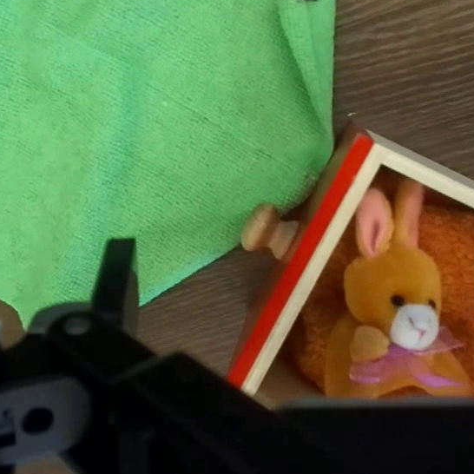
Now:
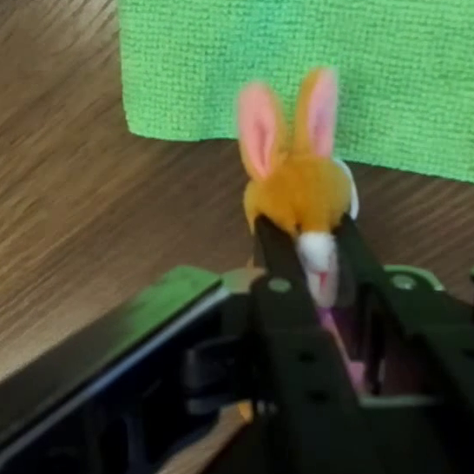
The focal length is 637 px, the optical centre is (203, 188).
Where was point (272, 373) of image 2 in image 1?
on the gripper
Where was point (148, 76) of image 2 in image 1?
out of view
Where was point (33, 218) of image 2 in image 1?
out of view
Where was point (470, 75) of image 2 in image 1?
[23, 259]
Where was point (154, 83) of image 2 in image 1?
out of view
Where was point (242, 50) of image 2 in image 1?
out of view
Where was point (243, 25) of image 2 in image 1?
out of view
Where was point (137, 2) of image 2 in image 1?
out of view
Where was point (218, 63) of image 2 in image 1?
out of view
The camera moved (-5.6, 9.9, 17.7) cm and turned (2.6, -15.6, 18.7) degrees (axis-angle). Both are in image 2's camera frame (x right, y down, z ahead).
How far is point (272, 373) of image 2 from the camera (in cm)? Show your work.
Match in image 1: it moves with the camera, so can't triangulate
Estimated depth: about 9.3 cm
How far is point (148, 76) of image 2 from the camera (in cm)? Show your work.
Match in image 1: out of view, so can't triangulate
Estimated depth: about 20.0 cm
